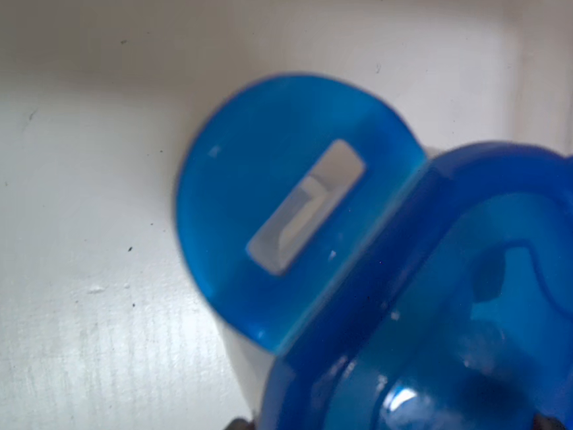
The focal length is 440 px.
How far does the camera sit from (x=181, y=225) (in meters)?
0.199

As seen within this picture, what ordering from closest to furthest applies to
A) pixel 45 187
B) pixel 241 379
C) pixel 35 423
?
1. pixel 45 187
2. pixel 35 423
3. pixel 241 379

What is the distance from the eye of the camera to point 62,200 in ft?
0.601

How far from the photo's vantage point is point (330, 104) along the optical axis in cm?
20.4

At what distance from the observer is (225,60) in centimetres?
18.7

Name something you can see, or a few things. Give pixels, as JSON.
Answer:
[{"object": "blue tabbed lid", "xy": [422, 344]}]

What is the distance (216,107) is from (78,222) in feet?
0.210

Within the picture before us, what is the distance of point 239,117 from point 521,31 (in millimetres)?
176

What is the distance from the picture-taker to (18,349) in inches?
7.56

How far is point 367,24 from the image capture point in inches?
8.00

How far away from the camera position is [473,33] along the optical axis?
0.224 m

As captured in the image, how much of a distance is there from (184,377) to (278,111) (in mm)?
119

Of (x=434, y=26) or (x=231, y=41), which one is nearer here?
(x=231, y=41)

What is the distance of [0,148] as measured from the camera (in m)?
0.173

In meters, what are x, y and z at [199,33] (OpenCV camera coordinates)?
(-0.032, -0.067, 0.182)

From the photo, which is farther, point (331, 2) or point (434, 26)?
point (434, 26)

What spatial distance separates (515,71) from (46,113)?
0.234 m

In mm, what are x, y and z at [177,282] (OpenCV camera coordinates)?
(-43, 26, 205)
